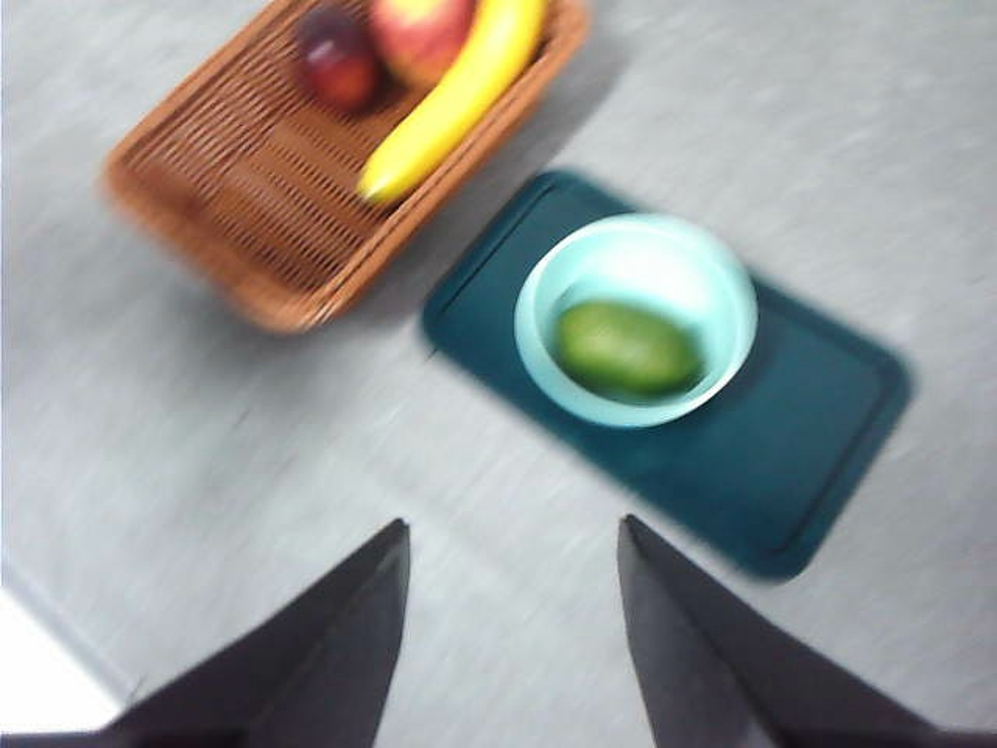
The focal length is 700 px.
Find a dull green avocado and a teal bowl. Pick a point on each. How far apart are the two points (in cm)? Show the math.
Dull green avocado: pixel (628, 349), depth: about 37.3 cm
Teal bowl: pixel (686, 268), depth: about 39.5 cm
Gap in the image plane: about 5.9 cm
Depth gap = 39.5 - 37.3 = 2.2 cm
Distance = sqrt(gap in the image plane^2 + depth gap^2) = sqrt(5.9^2 + 2.2^2) = 6.3 cm
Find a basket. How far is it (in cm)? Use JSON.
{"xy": [264, 189], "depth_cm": 48.4}
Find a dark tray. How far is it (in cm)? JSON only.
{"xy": [812, 451], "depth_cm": 39.6}
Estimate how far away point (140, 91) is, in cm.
53.9
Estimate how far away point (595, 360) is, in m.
0.379
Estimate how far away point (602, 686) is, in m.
0.366
